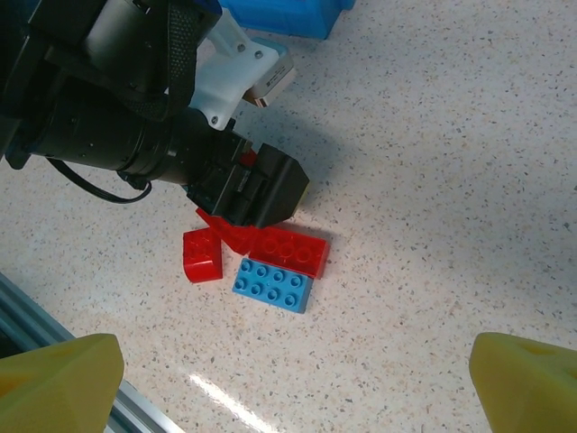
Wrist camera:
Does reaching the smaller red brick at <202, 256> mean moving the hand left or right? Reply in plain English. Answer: To reach the smaller red brick at <202, 256>, the hand has to go left.
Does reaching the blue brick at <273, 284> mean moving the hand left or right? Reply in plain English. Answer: To reach the blue brick at <273, 284>, the hand has to go left.
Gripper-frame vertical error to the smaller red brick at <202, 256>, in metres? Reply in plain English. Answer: In gripper coordinates, the vertical correction needed to align with the smaller red brick at <202, 256> is 0.104 metres down.
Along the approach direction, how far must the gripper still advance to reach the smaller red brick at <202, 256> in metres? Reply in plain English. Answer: The fingertips would draw even with the smaller red brick at <202, 256> after a forward move of 0.212 metres.
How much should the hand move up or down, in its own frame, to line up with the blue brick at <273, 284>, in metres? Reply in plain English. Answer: For the arm to point straight at the blue brick at <273, 284>, its up/down shift in gripper coordinates is 0.109 metres down.
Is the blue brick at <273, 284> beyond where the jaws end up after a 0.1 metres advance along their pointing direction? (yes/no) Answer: Yes
